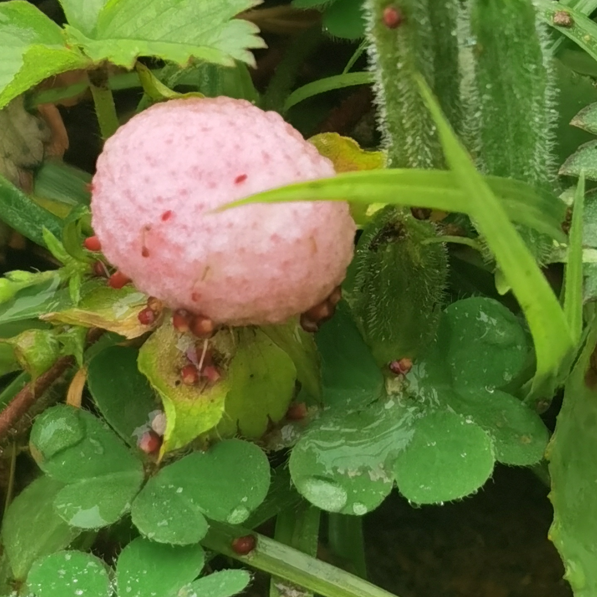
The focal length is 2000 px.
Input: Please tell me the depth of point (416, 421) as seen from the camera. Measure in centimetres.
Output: Depth: 10.6 cm.
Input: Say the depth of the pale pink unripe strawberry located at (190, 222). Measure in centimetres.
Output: 9.6 cm, roughly.
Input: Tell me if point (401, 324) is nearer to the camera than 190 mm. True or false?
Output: True.
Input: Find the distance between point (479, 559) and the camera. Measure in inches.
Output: Its depth is about 4.6 in.
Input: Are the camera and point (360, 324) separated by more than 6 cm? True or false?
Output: True.
